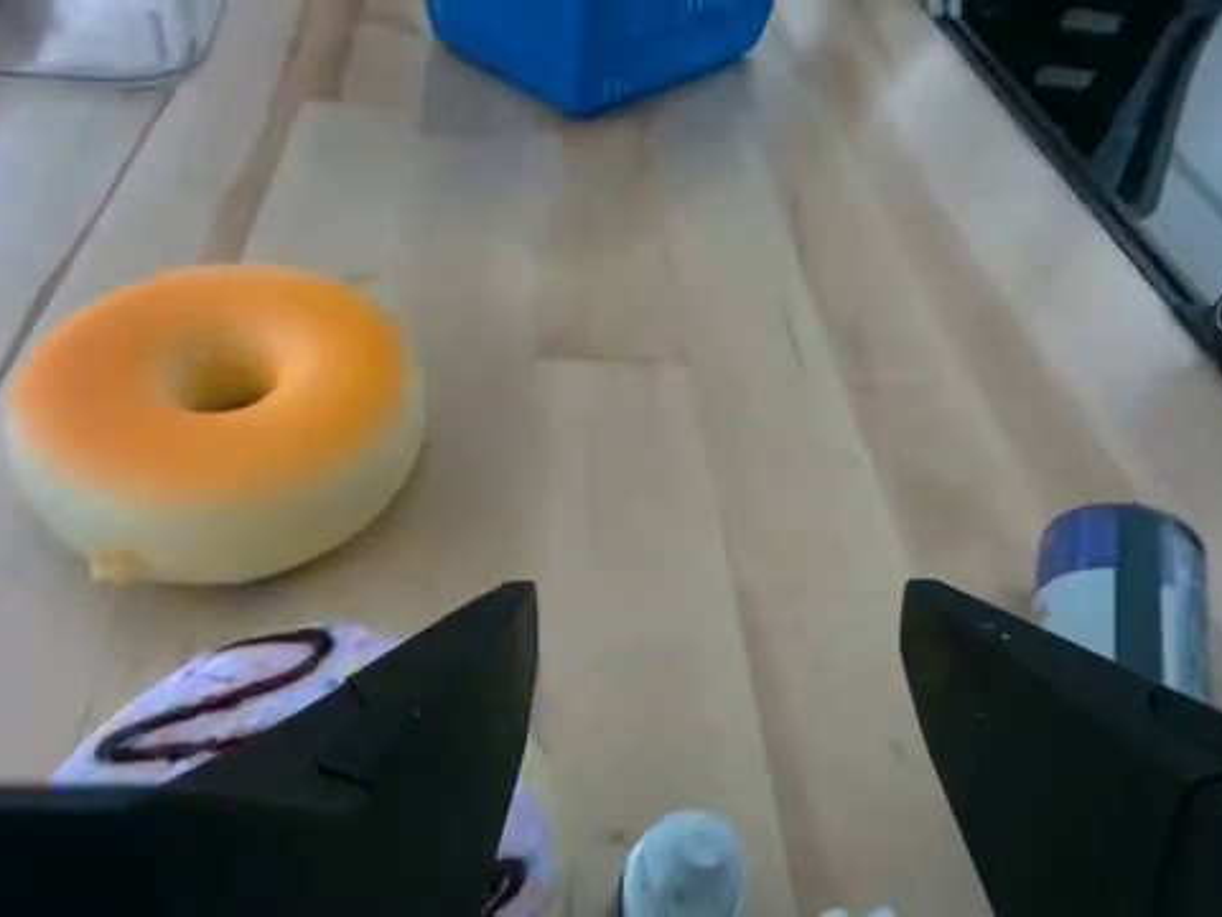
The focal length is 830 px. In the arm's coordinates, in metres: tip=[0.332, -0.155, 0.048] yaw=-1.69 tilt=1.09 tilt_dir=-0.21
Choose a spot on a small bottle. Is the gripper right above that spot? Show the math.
Small bottle: at (686, 867)
Going straight down, the gripper lands at: (649, 789)
Gap right in the picture ≈ -0.002 m
Gap up in the picture ≈ -0.026 m
Picture right, in the arm's axes = (cos(yaw), sin(yaw)) = (cos(-1.69), sin(-1.69)) = (-0.119, -0.993)
Picture up, in the arm's axes = (-sin(yaw), cos(yaw)) = (0.993, -0.119)
Move = gap right * picture right + gap up * picture up = -0.002 * (-0.119, -0.993) + (-0.026) * (0.993, -0.119) = (-0.026, 0.005) m
New position = tip + move = (0.332, -0.155) + (-0.026, 0.005) = (0.306, -0.150) m
Length of the move = sqrt((-0.026)^2 + 0.005^2) = 0.026 m
Lined up (within 0.02 m)? 0.026 >= 0.02, so no
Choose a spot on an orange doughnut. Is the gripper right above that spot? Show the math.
Orange doughnut: at (217, 416)
Going straight down, the gripper lands at: (649, 789)
Gap right in the picture ≈ -0.092 m
Gap up in the picture ≈ 0.060 m
Picture right, in the arm's axes = (cos(yaw), sin(yaw)) = (cos(-1.69), sin(-1.69)) = (-0.119, -0.993)
Picture up, in the arm's axes = (-sin(yaw), cos(yaw)) = (0.993, -0.119)
Move = gap right * picture right + gap up * picture up = -0.092 * (-0.119, -0.993) + 0.060 * (0.993, -0.119) = (0.071, 0.084) m
New position = tip + move = (0.332, -0.155) + (0.071, 0.084) = (0.403, -0.071) m
Length of the move = sqrt(0.071^2 + 0.084^2) = 0.110 m
Lined up (within 0.02 m)? 0.110 >= 0.02, so no
